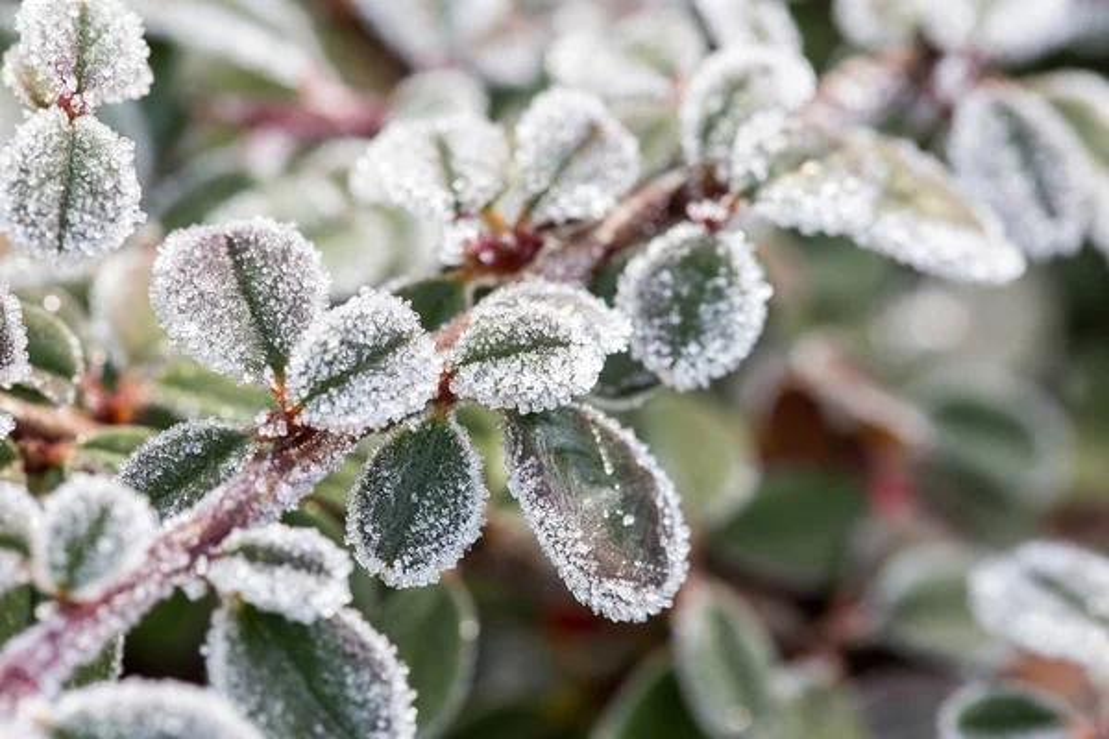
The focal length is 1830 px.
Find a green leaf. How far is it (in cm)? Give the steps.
Position in the image: (597, 508)
Opposite edges: (535, 414), (664, 606)
Size in pixels = √((664 − 535)² + (606 − 414)²) = 231 px
Real size ≈ 1.6 cm
Depth = focal length × real size / size in pixels = 1830 × 1.6 / 231 = 12.7 cm
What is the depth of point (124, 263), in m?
0.17
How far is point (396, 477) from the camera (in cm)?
12.5
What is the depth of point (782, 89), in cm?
15.1
